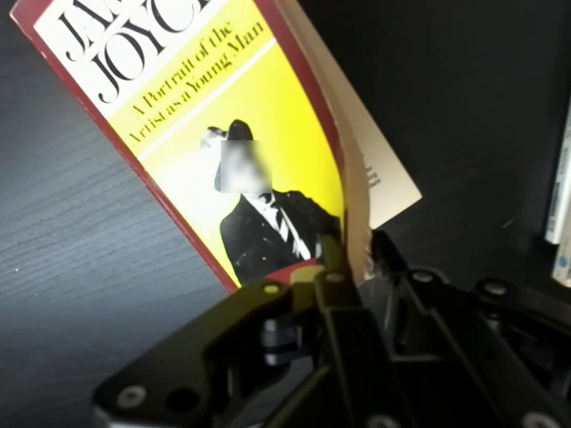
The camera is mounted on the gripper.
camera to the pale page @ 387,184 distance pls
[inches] Around 9.3 in.
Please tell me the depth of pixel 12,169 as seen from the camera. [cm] Around 22.9 cm.
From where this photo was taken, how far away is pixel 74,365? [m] Around 0.276 m.
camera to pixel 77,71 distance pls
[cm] Around 17.4 cm.
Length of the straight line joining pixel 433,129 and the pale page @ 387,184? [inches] Around 1.4 in.
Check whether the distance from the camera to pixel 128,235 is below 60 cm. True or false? True.
